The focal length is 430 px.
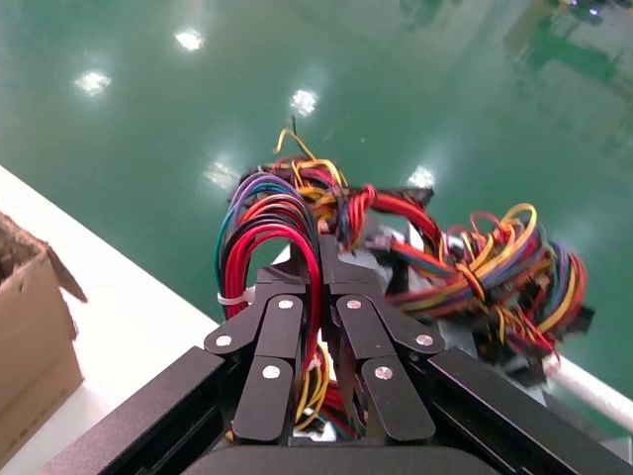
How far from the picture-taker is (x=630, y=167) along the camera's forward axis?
2410 mm

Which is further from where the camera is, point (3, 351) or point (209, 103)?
point (209, 103)

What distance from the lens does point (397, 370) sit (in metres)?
0.091

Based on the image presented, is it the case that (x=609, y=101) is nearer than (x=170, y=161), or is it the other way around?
(x=170, y=161)

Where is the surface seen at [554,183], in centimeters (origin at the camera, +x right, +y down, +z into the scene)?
(113.5, -25.8, 215.2)

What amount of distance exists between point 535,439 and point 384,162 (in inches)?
74.47

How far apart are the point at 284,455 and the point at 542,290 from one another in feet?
1.020

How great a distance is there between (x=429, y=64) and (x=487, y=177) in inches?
33.19

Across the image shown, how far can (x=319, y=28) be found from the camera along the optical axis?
2421 mm

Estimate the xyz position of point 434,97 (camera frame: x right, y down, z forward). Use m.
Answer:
(0.612, -0.732, 2.308)

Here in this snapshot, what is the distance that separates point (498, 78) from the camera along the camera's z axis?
102.25 inches

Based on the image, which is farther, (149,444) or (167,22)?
(167,22)

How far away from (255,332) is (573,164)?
101.55 inches

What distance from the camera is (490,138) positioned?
2226 millimetres

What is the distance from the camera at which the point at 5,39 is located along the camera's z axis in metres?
1.738

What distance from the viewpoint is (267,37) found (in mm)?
2243

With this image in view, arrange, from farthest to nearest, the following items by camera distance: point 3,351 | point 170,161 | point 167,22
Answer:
point 167,22 → point 170,161 → point 3,351

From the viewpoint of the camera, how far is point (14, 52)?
1707 millimetres

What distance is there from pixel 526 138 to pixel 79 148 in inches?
83.27

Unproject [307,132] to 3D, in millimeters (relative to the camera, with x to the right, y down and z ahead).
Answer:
(-45, -461, 1895)

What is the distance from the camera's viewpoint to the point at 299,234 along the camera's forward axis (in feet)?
0.477

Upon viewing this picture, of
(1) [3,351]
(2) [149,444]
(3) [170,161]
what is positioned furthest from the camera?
(3) [170,161]

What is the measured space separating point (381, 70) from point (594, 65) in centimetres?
169.1
